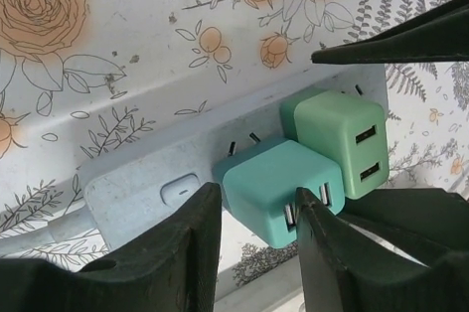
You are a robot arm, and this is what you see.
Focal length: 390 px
<question>Would nudging the teal plug near <262, 178> rightward in the camera's view give it more room from the socket?</question>
<answer>Yes</answer>
<question>Suppose you stand behind the camera facing the same way. Which shoulder, left or right, is the socket closer to?</question>
<answer>Left</answer>
<question>With x counting up from the image's left edge, would assigning the teal plug near <262, 178>'s x to the light green plug near <337, 139> by mistake give an x that is too large or too small?</question>
<answer>Too small</answer>
<question>Suppose the image is mirrored top-to-bottom; is the socket then positioned lower in it than the light green plug near <337, 139>?</question>
<answer>No</answer>
<question>Suppose two grippers wait at opposite side edges of the image. Which one, left or right, has the longer reach to the light green plug near <337, 139>?</question>
<answer>Left</answer>
